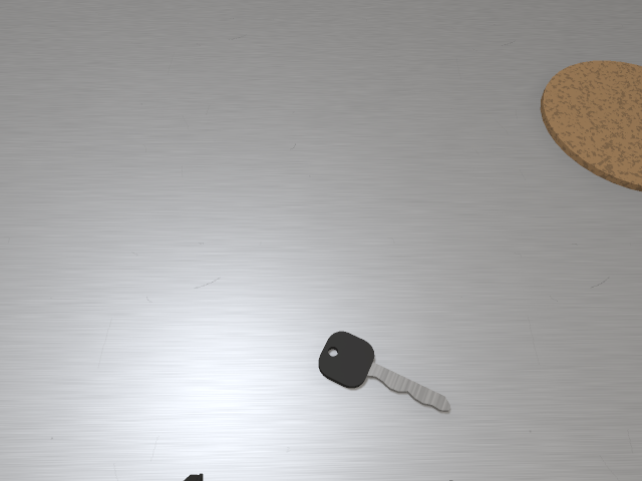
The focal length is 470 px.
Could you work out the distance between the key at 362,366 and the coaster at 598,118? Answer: 0.200m
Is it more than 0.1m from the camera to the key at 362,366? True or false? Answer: true
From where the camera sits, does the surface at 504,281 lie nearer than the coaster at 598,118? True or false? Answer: true
